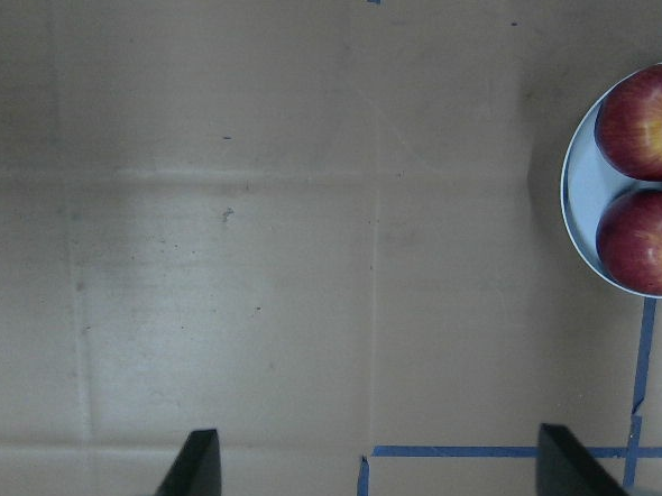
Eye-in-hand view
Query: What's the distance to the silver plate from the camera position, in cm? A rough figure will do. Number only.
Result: 40
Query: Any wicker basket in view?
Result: No.
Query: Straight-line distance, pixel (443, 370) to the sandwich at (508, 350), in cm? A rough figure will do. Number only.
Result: Not in the image.
